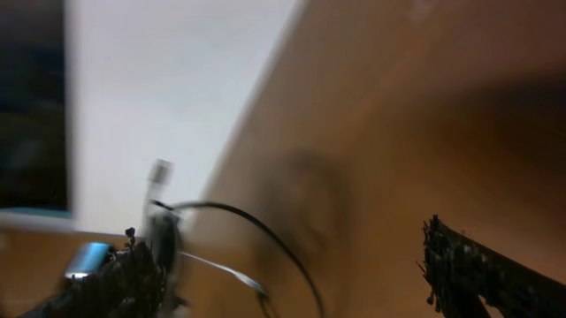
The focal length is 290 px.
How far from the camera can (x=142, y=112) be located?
25.98 inches

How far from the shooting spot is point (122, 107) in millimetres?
645

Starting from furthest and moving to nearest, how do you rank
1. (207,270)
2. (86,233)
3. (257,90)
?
(86,233)
(207,270)
(257,90)

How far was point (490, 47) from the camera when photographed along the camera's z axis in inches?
7.55

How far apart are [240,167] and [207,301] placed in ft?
0.988

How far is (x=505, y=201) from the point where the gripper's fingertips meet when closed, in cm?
14.8

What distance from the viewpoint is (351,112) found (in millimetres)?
312

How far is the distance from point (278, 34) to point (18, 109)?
693 millimetres

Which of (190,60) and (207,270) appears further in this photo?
(207,270)

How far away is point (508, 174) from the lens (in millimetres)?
165

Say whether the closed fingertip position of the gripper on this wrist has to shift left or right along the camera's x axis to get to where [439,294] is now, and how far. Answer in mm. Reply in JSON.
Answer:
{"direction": "right", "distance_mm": 44}

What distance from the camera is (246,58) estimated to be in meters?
0.592

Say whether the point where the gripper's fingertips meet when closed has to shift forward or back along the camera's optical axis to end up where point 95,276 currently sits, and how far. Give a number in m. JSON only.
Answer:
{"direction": "back", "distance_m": 0.023}

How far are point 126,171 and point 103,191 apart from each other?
4.87 inches

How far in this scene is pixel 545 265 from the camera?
14.3 centimetres

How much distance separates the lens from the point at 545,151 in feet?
0.501

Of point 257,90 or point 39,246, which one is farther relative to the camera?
point 39,246

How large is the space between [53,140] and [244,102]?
0.581 m

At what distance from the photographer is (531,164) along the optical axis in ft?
0.516

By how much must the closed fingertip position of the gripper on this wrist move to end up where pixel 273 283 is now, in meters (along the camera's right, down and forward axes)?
(-0.009, 0.134, 0.287)

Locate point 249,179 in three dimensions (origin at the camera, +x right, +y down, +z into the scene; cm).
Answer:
(-5.8, 4.2, 54.9)

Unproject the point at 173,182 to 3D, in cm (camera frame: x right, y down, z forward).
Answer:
(-31.7, 7.4, 85.2)

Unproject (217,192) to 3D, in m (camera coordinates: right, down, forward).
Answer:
(-0.160, 0.088, 0.736)

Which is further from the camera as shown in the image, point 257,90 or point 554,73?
point 257,90

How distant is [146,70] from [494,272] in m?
0.649

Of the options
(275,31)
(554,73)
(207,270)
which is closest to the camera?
(554,73)

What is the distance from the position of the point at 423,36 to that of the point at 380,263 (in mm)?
196
